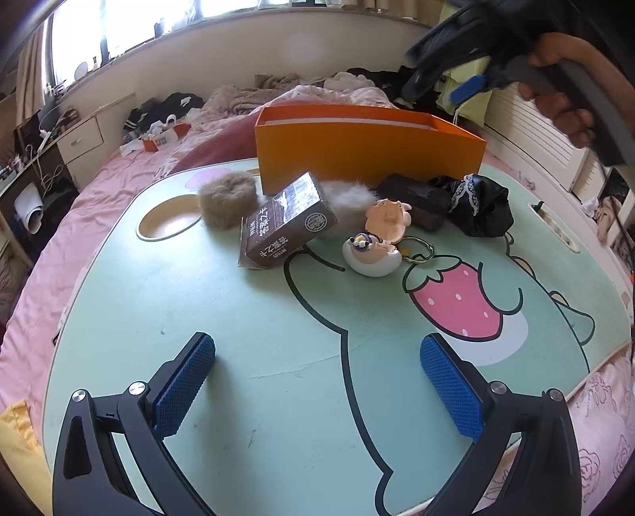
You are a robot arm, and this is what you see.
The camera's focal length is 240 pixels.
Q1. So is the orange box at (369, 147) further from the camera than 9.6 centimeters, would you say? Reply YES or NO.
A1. YES

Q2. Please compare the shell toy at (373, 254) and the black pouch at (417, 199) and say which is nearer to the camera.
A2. the shell toy

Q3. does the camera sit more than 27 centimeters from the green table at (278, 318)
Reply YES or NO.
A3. NO

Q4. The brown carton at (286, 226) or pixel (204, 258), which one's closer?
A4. the brown carton at (286, 226)

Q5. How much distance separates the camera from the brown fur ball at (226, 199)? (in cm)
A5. 16.9 centimeters

